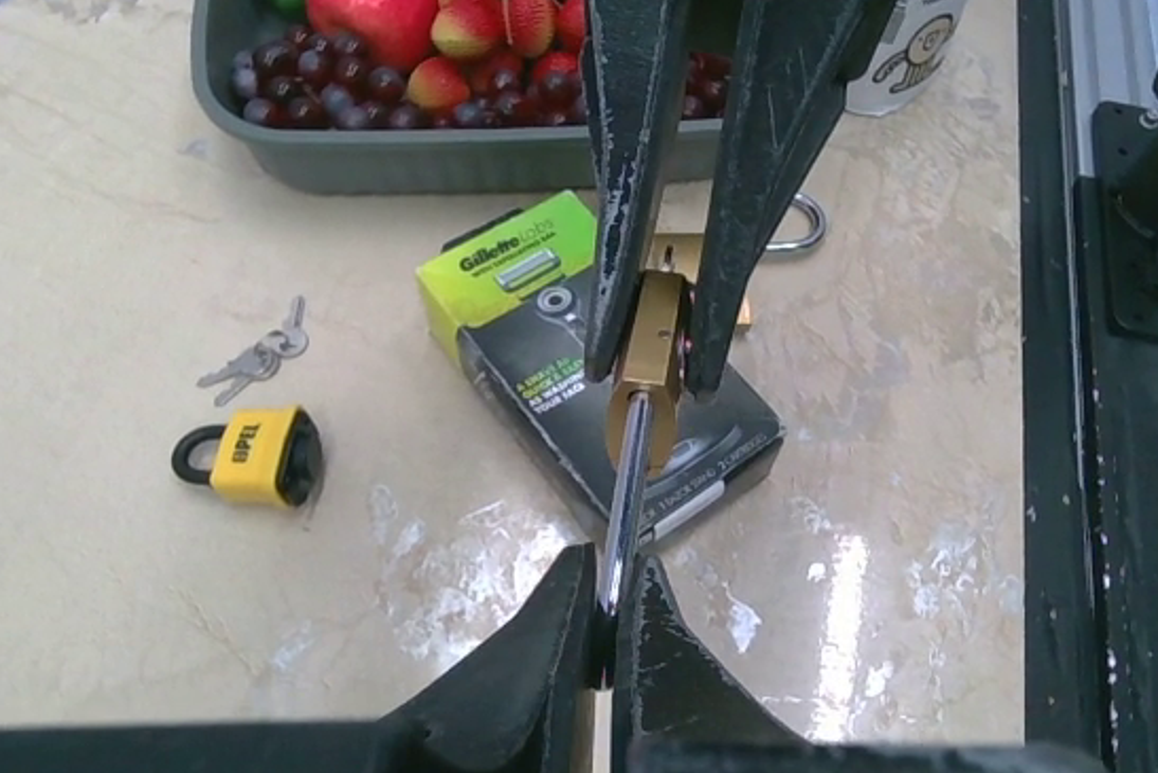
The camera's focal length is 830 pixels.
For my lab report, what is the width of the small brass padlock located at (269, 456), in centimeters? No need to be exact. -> 4
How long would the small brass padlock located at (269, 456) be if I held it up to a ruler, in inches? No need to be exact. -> 3
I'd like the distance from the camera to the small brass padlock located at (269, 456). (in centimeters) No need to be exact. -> 39
